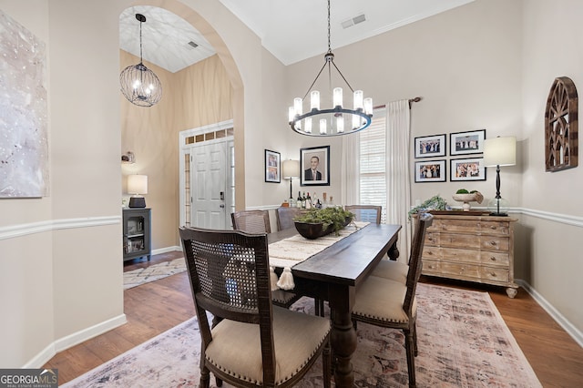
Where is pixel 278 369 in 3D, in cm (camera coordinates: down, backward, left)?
(67, -90, 5)

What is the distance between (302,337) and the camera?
1.07 m

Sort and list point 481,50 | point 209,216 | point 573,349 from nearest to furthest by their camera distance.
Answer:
point 573,349
point 481,50
point 209,216

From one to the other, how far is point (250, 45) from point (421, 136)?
115 inches

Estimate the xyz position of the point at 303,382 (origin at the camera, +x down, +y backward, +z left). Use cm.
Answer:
(114, -143, -7)

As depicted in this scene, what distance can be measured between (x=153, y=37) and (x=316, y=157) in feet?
10.9

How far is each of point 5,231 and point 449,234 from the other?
3.91 metres

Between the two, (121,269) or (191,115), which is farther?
(191,115)

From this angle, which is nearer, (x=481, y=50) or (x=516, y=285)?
(x=516, y=285)

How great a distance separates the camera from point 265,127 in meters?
4.04

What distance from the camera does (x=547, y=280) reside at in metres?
2.31

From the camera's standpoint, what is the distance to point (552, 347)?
174 cm

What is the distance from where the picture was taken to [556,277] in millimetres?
2156

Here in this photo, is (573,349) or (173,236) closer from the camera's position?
(573,349)

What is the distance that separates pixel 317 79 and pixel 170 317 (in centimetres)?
423

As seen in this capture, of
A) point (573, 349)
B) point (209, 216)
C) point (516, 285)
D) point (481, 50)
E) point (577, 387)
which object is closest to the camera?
point (577, 387)

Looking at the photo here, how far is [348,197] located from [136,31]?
14.0ft

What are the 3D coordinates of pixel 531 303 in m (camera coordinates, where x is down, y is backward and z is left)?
(1.14, -2.44, -2.49)

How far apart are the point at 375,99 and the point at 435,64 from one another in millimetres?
898

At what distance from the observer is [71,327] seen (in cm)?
182

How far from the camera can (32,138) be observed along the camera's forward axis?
154 cm

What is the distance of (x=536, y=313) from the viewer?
223 centimetres

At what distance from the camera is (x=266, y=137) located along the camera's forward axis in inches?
159
